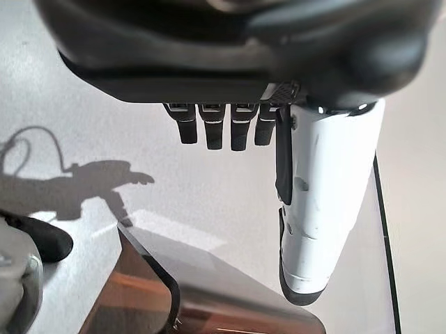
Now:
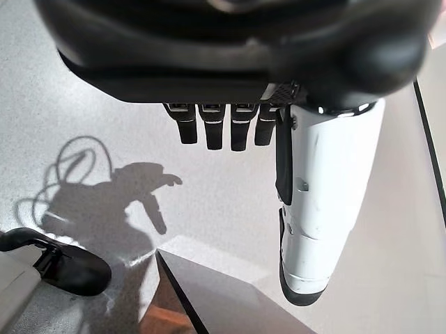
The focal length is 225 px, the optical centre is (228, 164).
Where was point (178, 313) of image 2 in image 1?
[142, 279]
